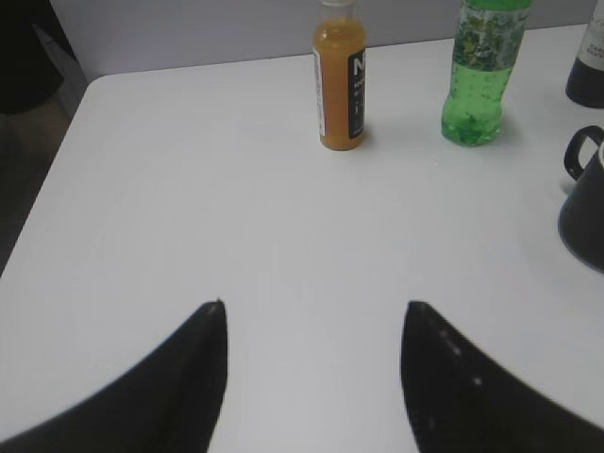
Input: For alignment with the sprite, what lateral step should the arm take? (Unit: centimetres) Count right as positive.
Output: +15.1
Input: Approach-axis distance from fingertips to the mug, please. (Unit: centimetres)
Output: 22.5
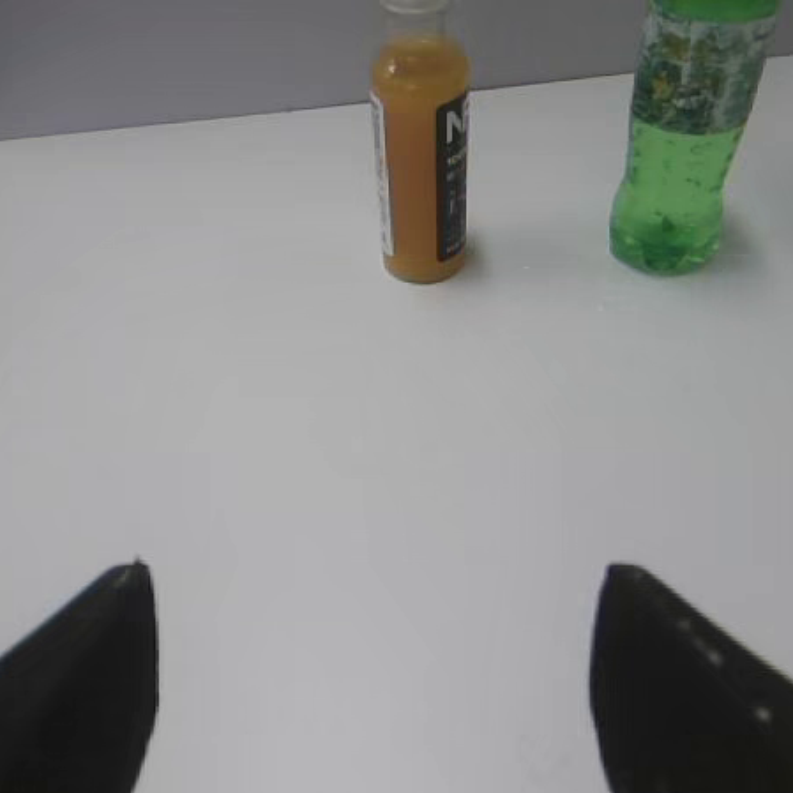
Input: For alignment with the sprite, what lateral step should the arm take? (Unit: centimetres) Count right as positive.
Output: +15.1
Input: Approach-axis distance from fingertips to the sprite, please. (Unit: centimetres)
Output: 32.7
